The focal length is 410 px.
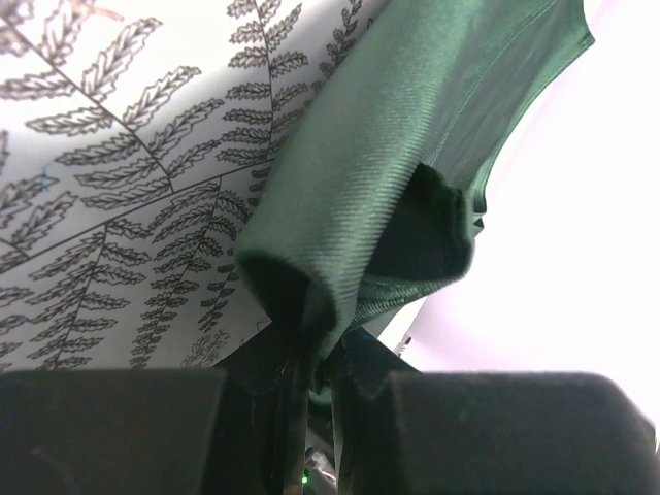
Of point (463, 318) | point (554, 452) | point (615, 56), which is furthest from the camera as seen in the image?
point (463, 318)

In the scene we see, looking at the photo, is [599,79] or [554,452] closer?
[554,452]

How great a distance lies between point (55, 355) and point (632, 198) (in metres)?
0.52

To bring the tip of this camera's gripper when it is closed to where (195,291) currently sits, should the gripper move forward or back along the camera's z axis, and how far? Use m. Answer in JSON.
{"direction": "back", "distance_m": 0.053}

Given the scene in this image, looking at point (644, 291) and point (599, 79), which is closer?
point (599, 79)

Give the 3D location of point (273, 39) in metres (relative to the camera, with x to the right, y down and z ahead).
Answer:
(-0.009, -0.038, 0.073)

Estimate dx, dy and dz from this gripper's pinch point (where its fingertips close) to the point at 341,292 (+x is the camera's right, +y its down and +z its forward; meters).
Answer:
(0.006, -0.009, -0.061)

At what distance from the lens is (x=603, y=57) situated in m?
0.40

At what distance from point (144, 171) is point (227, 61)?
0.075 ft

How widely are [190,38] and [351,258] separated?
0.163 feet

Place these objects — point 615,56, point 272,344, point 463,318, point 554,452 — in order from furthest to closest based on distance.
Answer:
point 463,318
point 615,56
point 272,344
point 554,452

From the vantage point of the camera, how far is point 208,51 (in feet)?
0.21

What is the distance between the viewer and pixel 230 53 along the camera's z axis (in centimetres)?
6.7

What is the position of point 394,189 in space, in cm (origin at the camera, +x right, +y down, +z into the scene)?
(1.6, -1.4, 8.8)

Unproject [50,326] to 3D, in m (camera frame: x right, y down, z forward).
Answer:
(-0.046, 0.013, 0.067)

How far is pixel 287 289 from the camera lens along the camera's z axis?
9.5 cm

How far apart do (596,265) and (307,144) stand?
0.50m

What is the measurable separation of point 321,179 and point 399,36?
3.5 cm

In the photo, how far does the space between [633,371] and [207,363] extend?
0.55m

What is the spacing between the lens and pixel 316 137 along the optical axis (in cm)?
8.6

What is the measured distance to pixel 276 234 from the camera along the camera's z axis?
0.276ft

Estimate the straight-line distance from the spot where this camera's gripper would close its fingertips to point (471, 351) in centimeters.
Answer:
50.7

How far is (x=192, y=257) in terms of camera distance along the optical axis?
0.288 ft

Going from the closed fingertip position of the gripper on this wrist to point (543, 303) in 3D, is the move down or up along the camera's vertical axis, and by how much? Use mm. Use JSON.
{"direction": "down", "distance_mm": 49}

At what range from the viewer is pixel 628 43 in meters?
0.39

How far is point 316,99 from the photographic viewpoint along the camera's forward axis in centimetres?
8.8

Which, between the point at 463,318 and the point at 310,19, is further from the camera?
the point at 463,318
